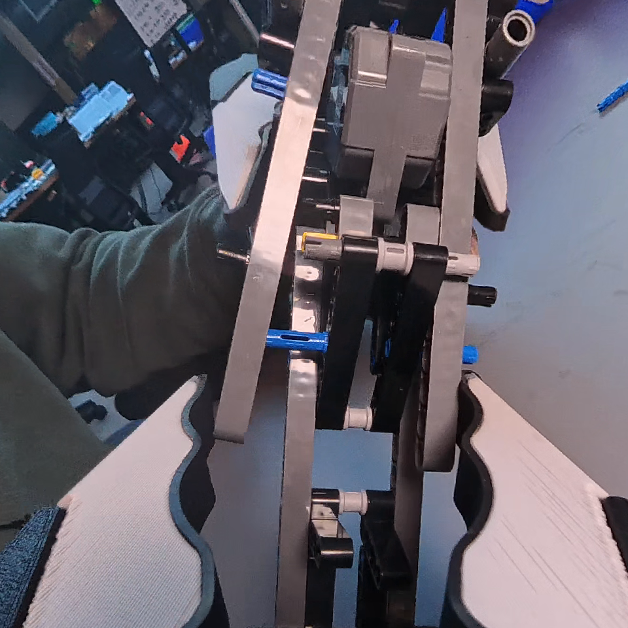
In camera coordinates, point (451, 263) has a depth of 0.123 m.
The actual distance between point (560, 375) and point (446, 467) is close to 0.118 m.
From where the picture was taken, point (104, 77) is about 5.562 m away.
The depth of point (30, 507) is 0.291 m.
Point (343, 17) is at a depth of 0.150 m.
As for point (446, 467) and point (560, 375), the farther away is point (560, 375).
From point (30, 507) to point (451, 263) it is 0.283 m.
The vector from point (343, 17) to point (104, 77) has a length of 6.072 m.
